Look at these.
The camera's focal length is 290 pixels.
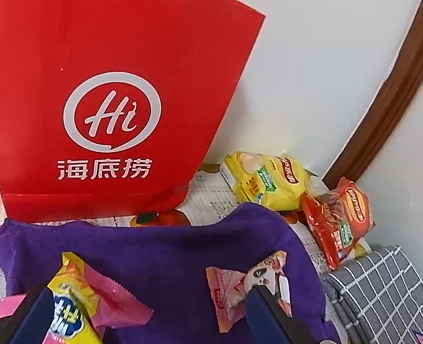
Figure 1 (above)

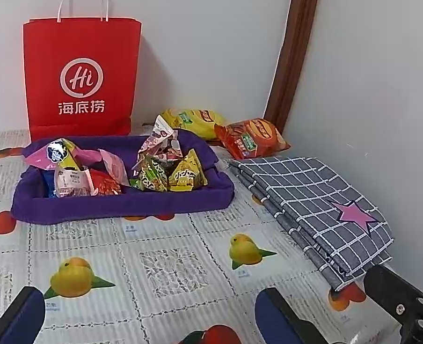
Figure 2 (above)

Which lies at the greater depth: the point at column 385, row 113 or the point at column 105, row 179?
The point at column 385, row 113
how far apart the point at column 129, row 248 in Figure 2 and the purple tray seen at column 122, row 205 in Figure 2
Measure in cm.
6.8 cm
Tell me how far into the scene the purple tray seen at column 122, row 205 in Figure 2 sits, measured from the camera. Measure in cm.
40.2 cm
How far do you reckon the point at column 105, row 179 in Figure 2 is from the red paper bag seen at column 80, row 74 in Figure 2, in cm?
22.8 cm
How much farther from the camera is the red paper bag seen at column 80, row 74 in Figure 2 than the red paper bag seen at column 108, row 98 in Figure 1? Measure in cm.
27.7 cm
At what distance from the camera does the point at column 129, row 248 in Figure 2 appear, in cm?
36.5 cm
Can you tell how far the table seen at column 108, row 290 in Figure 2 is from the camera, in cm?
29.8 cm
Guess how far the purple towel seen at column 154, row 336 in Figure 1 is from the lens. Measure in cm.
24.1 cm
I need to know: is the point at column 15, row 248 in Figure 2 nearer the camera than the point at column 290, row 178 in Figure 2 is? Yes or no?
Yes
